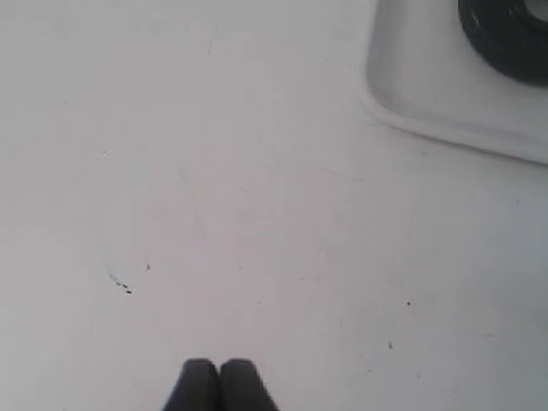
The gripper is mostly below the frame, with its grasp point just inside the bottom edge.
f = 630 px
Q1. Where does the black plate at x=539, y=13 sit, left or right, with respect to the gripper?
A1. right

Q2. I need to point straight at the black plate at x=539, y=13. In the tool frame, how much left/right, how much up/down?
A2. right: 7.5 inches, up: 2.5 inches

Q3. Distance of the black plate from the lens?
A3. 14.7 inches

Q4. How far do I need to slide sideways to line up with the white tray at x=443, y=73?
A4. right: 5.3 inches

